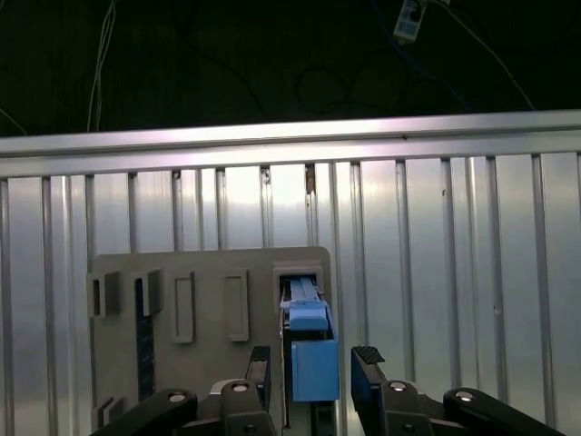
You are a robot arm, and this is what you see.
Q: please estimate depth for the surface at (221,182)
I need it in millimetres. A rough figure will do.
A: 325 mm
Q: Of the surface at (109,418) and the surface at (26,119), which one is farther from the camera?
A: The surface at (26,119)
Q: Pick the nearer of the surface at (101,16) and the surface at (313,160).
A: The surface at (313,160)
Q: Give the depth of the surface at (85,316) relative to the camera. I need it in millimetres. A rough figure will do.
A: 319 mm
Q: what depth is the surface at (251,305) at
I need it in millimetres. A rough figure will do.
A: 308 mm
